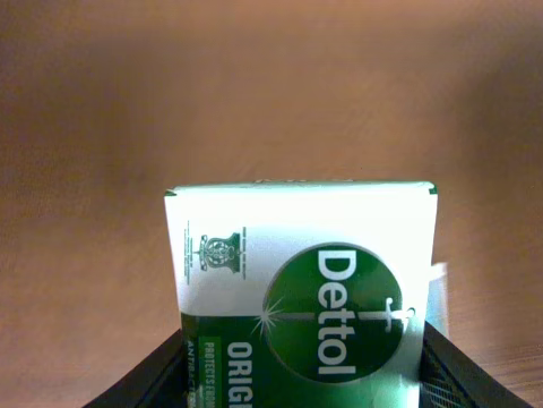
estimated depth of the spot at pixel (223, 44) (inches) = 9.8
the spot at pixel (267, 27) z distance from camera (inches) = 9.7
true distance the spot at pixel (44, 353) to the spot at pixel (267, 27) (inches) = 9.7
